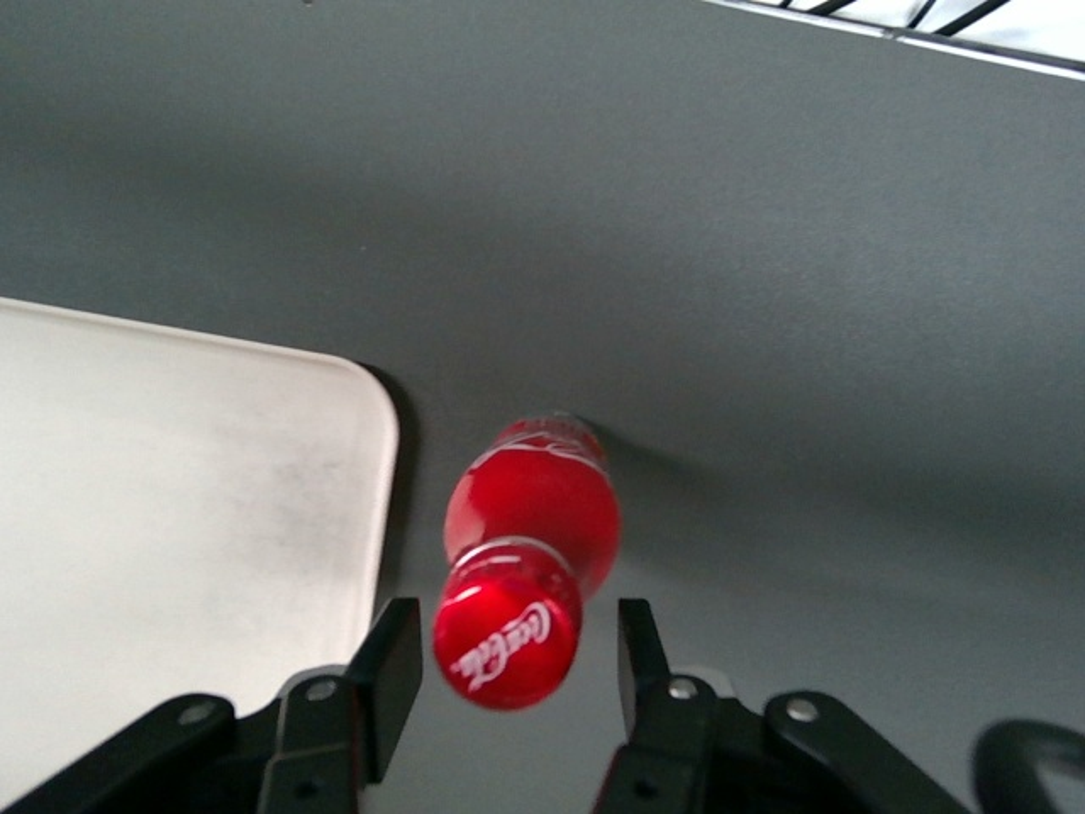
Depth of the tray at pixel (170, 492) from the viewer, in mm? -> 293 millimetres
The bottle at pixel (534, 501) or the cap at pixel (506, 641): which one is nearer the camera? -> The cap
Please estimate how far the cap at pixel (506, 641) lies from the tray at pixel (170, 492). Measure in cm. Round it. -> 25 centimetres
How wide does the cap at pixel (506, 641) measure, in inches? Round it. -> 1 inch
